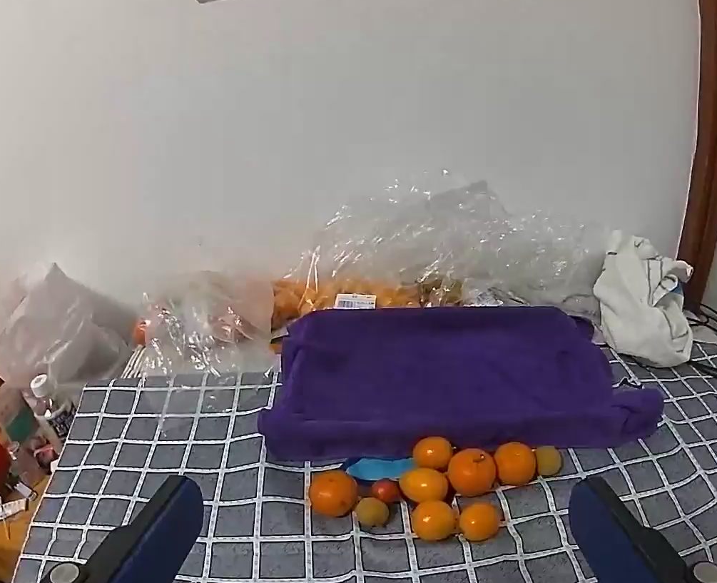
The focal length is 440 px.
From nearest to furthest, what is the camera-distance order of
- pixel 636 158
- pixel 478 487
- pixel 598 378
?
pixel 478 487 < pixel 598 378 < pixel 636 158

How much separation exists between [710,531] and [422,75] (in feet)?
2.115

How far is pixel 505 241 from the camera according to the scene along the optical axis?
618mm

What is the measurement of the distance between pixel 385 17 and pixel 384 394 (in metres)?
0.506

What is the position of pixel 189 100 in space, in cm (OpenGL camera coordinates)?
(-24.8, 28.5, -56.9)

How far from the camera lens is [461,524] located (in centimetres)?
29.6

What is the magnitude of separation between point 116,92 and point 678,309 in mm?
882

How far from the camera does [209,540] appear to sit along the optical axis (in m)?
0.304

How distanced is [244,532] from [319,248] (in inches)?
15.79

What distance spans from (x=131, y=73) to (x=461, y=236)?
56.1 cm

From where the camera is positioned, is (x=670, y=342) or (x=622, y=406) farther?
(x=670, y=342)

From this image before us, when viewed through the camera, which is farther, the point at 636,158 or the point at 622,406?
the point at 636,158

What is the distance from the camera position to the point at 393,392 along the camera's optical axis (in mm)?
458

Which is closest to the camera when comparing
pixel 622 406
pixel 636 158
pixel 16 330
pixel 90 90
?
pixel 622 406

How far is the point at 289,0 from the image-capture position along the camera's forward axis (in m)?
0.515

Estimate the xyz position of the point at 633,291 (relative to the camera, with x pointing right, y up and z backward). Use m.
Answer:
(0.358, 0.011, -0.494)

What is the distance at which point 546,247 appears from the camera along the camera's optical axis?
61.9 centimetres

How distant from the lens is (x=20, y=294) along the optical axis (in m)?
0.612

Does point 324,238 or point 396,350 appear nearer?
point 396,350

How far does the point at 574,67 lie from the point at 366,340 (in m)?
0.528

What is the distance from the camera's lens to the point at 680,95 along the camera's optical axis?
565mm

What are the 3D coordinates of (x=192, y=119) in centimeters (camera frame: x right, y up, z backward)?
(-24.3, 25.9, -58.2)

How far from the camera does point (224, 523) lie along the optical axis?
32.0 centimetres
